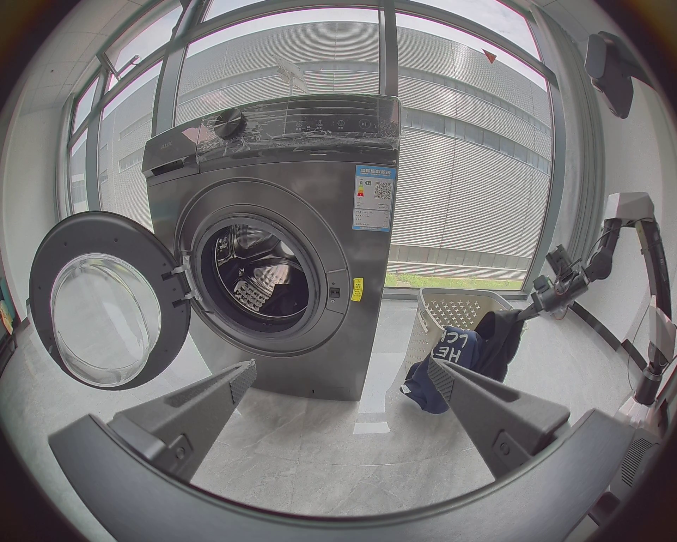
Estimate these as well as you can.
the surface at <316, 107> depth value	23.5 centimetres
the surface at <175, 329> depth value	36.9 centimetres
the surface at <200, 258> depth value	37.2 centimetres
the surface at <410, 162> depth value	92.7 centimetres
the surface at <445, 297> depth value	65.0 centimetres
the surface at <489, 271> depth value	117.8 centimetres
